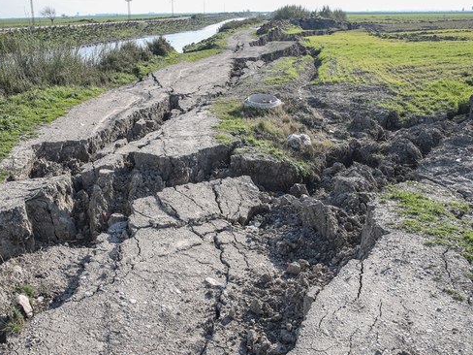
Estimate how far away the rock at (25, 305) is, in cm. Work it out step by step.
Opposite edges: (20, 293), (29, 317)
Real size ≈ 27.3 cm
Apparent size = √((29 - 20)² + (317 - 293)²) = 26 px
Focal length ≈ 430 px
Depth = focal length · real size / apparent size = 430 · 27.3 / 26 = 451.5 cm
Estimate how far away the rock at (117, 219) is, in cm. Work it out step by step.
Opposite edges: (107, 221), (127, 217)
Real size ≈ 29.7 cm
Apparent size = √((127 - 107)² + (221 - 217)²) = 20 px
Depth = focal length · real size / apparent size = 430 · 29.7 / 20 = 638.5 cm
